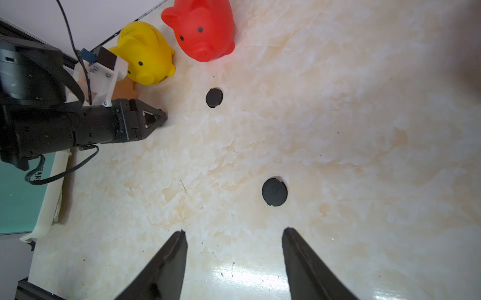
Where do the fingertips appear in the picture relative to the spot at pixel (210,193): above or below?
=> Below.
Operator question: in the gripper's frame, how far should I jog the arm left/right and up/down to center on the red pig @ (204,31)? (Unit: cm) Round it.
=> 5 cm to the left and 12 cm up.
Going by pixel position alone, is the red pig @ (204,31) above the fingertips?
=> Yes.
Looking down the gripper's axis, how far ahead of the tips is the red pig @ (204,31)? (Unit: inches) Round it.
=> 10 in.
